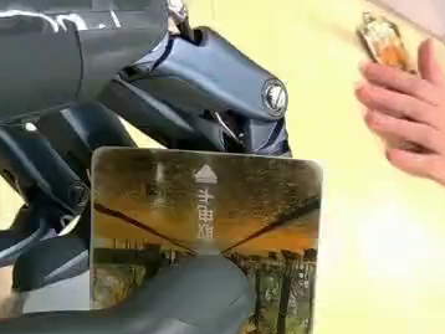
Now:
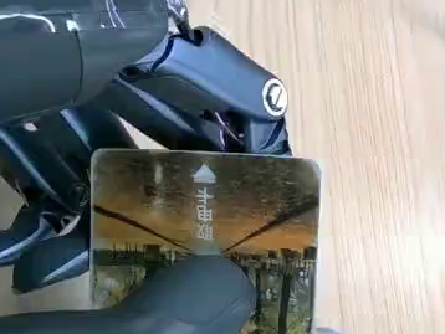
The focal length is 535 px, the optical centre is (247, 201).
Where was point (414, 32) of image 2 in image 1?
[315, 33]
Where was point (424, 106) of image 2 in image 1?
[327, 93]
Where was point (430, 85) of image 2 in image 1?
[331, 76]
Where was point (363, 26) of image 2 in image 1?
[272, 28]
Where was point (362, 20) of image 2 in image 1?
[271, 23]
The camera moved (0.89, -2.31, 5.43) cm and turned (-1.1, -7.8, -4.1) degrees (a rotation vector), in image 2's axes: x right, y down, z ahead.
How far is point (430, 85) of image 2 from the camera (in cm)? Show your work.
Match in image 1: (331, 76)
Lens distortion: small
Without the rotation = (331, 76) rotated by (1.1, 7.8, 4.1) degrees = (418, 70)
Shift in y = 70 - 85 = -15 px
Pixels from centre = 70 - 201 = -131 px
Depth = (focal length × move down - pixels from centre × move ahead) / shift = (535 × (-2.31) - (-131) × 5.43) / (-15) = (-1235.85 - (-711.33)) / (-15) = -524.52 / (-15) = 35.0 cm
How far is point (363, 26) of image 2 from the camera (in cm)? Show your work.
Match in image 1: (272, 28)
Lens distortion: small
Without the rotation = (272, 28) rotated by (1.1, 7.8, 4.1) degrees = (359, 18)
Shift in y = 18 - 26 = -8 px, too small to triangulate
Depth ≈ 31.9 cm
